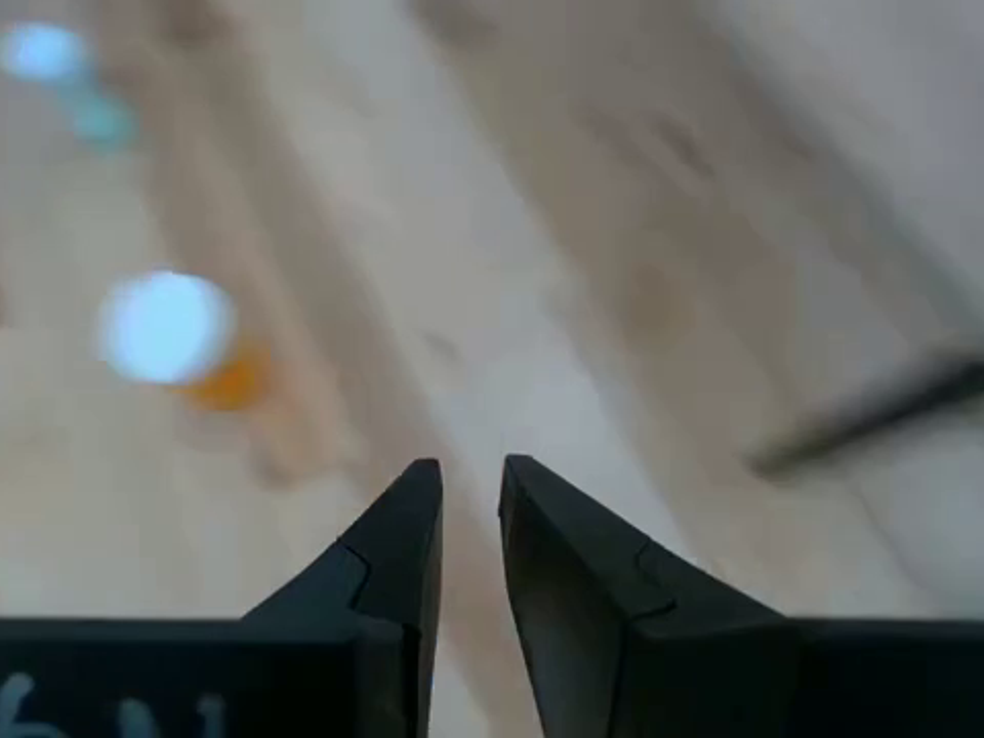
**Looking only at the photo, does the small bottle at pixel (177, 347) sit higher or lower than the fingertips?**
higher

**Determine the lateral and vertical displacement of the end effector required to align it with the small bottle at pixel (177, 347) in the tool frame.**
10.0cm to the left; 2.3cm down

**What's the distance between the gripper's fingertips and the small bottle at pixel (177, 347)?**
17.7cm

